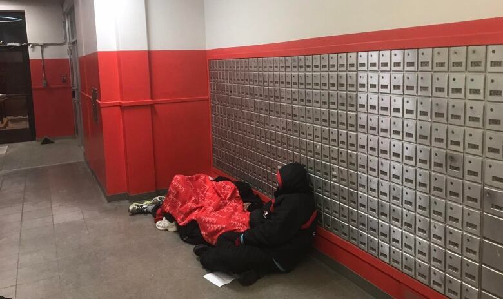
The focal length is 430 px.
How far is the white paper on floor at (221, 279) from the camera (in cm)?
274.6
